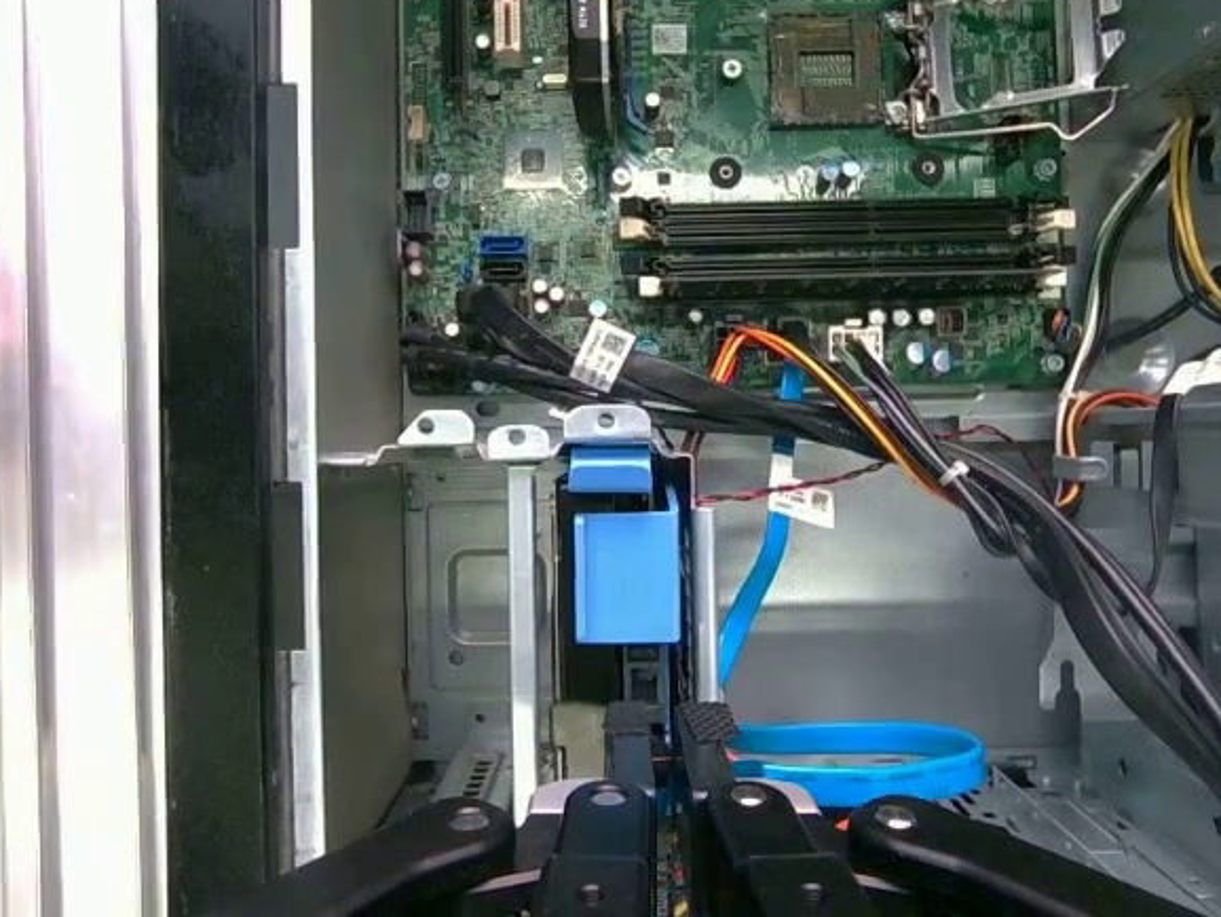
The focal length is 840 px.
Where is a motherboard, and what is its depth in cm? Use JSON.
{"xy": [664, 144], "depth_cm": 31.2}
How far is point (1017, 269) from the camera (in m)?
0.295
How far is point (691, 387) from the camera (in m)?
0.244
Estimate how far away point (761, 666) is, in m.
0.326
